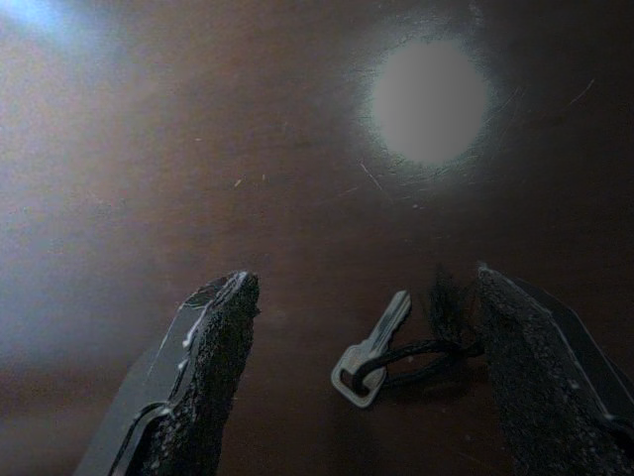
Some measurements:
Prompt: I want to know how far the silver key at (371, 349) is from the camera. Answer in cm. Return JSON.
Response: {"value_cm": 14.3}

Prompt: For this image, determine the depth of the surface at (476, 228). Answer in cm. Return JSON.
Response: {"value_cm": 13.8}

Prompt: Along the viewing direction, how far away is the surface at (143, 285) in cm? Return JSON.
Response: {"value_cm": 20.1}

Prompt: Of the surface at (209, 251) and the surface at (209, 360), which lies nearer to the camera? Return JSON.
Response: {"value": "surface at (209, 360)"}

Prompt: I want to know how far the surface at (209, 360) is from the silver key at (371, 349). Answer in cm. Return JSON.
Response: {"value_cm": 7.9}

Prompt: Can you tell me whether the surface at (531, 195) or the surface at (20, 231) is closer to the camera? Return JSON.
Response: {"value": "surface at (531, 195)"}

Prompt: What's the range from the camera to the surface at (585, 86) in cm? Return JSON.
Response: {"value_cm": 13.3}

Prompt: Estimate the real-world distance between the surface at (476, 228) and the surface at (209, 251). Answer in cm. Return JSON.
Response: {"value_cm": 11.4}

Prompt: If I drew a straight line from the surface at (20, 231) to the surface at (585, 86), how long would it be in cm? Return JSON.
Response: {"value_cm": 32.3}

